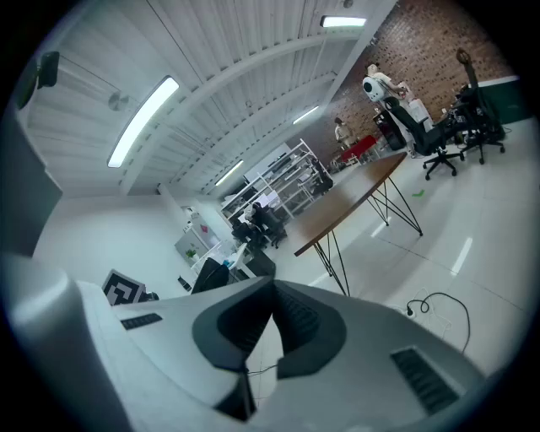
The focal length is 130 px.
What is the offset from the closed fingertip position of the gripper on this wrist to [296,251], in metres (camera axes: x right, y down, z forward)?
(0.126, 0.126, 0.492)

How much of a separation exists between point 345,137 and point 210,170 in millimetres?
3828

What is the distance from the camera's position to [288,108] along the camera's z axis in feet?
10.045

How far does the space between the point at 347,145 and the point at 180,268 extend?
4606mm

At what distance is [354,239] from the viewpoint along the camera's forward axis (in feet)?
4.222

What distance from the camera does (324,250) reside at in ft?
5.160

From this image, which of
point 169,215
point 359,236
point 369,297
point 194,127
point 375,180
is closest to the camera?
point 375,180

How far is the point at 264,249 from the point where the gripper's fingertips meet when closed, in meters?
3.278

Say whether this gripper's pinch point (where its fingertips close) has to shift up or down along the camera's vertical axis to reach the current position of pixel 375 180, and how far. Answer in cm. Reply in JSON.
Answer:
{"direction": "up", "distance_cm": 23.2}

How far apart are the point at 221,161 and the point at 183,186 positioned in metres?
1.282

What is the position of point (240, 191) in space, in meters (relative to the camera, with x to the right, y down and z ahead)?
(-0.919, -0.657, 3.639)

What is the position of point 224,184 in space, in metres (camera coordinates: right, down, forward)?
(-1.521, -0.946, 3.813)

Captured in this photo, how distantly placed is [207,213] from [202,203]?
1.148ft

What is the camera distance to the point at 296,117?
144.89 inches

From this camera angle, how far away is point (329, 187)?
2640 millimetres

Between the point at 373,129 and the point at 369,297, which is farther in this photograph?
the point at 373,129

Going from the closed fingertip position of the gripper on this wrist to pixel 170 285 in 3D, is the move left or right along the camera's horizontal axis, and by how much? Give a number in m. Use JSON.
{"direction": "left", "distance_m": 1.355}

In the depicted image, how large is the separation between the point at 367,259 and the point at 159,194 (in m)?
3.598

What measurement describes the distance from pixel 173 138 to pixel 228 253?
2.009 meters

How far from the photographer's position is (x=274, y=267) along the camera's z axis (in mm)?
1978

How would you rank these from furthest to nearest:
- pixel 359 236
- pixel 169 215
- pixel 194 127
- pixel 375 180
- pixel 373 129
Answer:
pixel 373 129, pixel 169 215, pixel 194 127, pixel 359 236, pixel 375 180

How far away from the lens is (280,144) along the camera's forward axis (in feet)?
12.503

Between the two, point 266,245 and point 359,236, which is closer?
point 359,236

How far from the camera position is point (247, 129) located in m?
2.637

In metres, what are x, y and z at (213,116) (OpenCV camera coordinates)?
(-1.031, -1.702, 1.778)

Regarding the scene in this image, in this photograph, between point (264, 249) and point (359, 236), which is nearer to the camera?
point (359, 236)

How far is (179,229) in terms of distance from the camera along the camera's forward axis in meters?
2.109
